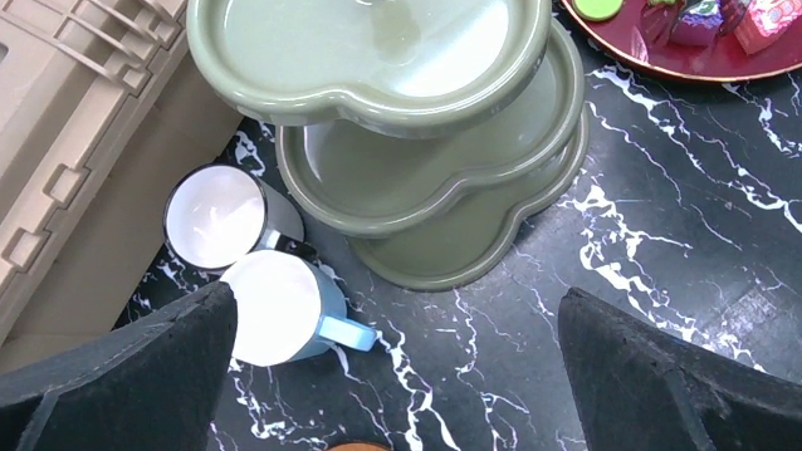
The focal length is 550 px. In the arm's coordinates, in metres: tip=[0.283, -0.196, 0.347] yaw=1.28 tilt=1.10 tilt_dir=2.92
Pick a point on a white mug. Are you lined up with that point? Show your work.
White mug: pixel (293, 322)
Spot straight below the gripper: (455, 330)
Offset right in the image: about -0.108 m
Offset up in the image: about 0.003 m
Image right, in the arm's axes = (cos(yaw), sin(yaw)) = (cos(1.28), sin(1.28)) = (0.287, 0.958)
Image up, in the arm's axes = (-sin(yaw), cos(yaw)) = (-0.958, 0.287)
Move = offset right * image right + offset up * image up = -0.108 * (0.287, 0.958) + 0.003 * (-0.958, 0.287) = (-0.034, -0.103) m
New position = tip + move = (0.283, -0.196) + (-0.034, -0.103) = (0.249, -0.299) m
Distance to move = sqrt((-0.034)^2 + (-0.103)^2) = 0.108 m
Lined up (within 0.02 m)? 0.108 >= 0.02, so no
